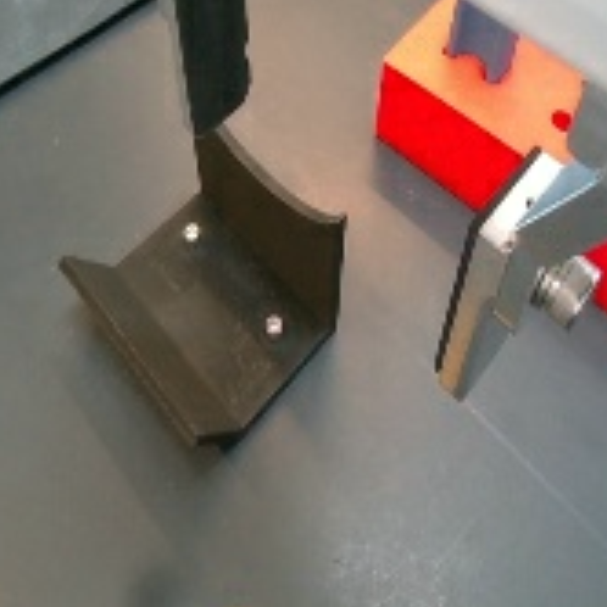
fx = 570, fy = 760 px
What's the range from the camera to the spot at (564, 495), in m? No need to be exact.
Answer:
0.30
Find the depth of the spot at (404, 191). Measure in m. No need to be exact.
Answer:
0.40
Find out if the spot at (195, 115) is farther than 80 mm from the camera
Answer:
Yes
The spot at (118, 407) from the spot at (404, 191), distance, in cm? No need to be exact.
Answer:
22
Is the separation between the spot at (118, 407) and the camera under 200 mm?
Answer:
No
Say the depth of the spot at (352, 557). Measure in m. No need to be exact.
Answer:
0.28
